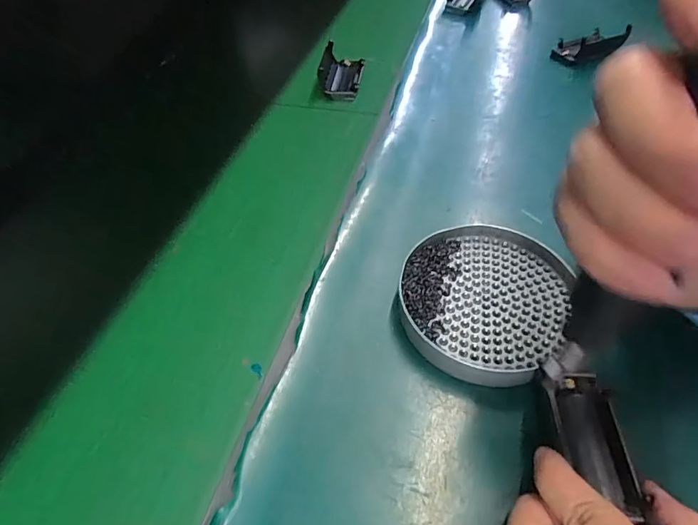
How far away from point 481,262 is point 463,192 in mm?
86

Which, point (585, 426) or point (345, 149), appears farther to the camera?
point (345, 149)

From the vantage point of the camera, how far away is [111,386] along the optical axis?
296mm

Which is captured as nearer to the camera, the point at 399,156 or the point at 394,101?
the point at 399,156

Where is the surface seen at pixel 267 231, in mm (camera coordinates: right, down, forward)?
(-66, -25, 367)

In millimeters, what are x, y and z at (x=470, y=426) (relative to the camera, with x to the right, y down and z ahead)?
(69, 92, 255)

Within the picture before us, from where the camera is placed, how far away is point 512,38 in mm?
560

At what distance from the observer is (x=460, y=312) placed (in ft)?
0.955

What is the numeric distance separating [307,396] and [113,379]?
13.5 cm

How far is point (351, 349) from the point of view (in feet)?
0.948

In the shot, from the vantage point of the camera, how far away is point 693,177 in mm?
137

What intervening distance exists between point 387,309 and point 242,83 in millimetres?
900

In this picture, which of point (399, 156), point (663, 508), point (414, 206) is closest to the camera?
point (663, 508)

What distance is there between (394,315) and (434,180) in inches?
5.74

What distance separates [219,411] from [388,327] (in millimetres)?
118

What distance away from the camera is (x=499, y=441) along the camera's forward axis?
249 mm

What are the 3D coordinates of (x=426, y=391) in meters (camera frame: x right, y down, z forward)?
(0.046, 0.077, 0.269)

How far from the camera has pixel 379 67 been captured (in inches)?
21.11

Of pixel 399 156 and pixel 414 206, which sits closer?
pixel 414 206

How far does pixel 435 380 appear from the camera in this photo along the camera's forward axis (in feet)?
0.897

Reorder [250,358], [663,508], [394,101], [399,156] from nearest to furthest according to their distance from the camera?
[663,508] → [250,358] → [399,156] → [394,101]

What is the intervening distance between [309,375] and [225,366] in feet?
0.194

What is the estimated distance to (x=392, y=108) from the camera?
45.1cm
